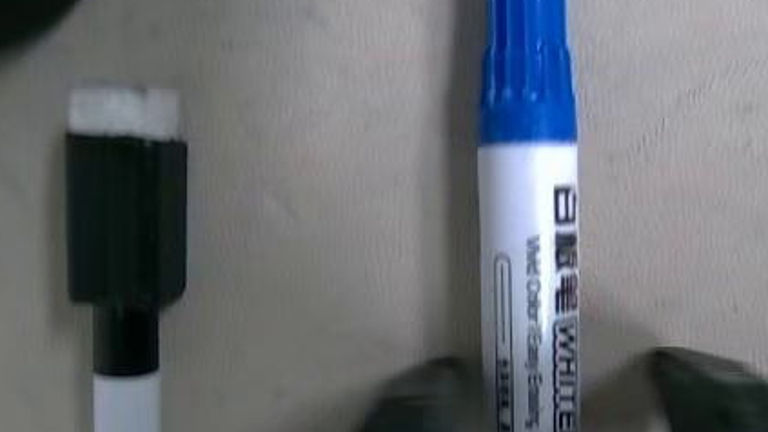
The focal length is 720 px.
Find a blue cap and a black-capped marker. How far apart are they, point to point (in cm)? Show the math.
Blue cap: at (527, 39), depth ≈ 9.4 cm
Black-capped marker: at (128, 403), depth ≈ 10.6 cm
Gap in the image plane ≈ 7.7 cm
Depth gap = 10.6 − 9.4 = 1.2 cm
Total distance = √(gap in the image plane² + depth gap²) = √(7.7² + 1.2²) = 7.8 cm
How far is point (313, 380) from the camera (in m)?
0.110
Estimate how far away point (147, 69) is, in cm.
10.2
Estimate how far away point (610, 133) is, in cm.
10.3
